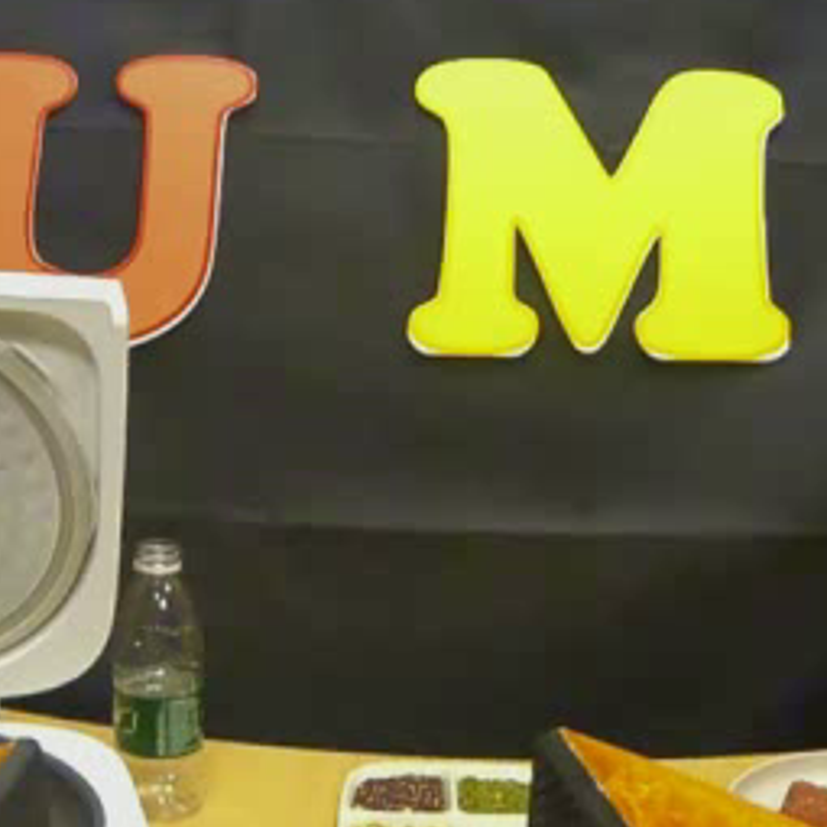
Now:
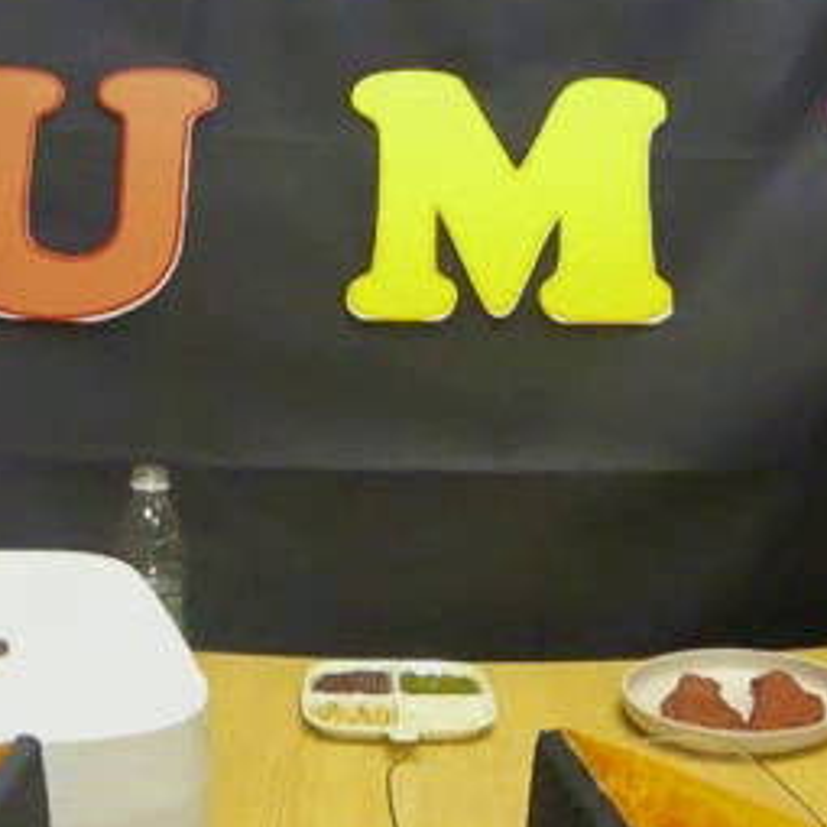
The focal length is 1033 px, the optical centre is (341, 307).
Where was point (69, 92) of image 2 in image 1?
[84, 82]
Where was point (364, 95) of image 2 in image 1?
[431, 88]
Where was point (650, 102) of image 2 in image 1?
[764, 99]
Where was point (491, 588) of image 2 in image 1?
[567, 670]
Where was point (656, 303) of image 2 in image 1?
[770, 336]
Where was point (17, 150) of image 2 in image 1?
[24, 149]
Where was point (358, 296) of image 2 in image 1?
[421, 325]
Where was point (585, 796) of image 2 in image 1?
on the gripper
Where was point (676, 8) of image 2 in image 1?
out of view
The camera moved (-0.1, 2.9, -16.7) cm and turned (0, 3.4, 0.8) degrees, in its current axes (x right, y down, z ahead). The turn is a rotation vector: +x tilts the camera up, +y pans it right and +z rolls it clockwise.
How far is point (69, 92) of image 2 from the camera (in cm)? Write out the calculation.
Match in image 1: (84, 82)
Lens distortion: too large to triangulate
Depth ≈ 106.0 cm
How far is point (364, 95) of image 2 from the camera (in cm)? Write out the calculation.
Match in image 1: (431, 88)
Lens distortion: too large to triangulate
Depth ≈ 106.3 cm
